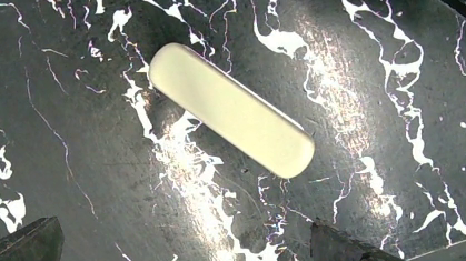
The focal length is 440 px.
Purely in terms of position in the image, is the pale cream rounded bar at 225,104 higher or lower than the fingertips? Higher.
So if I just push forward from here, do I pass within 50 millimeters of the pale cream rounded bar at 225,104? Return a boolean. True
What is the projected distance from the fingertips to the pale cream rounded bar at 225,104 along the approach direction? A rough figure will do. 10 centimeters.
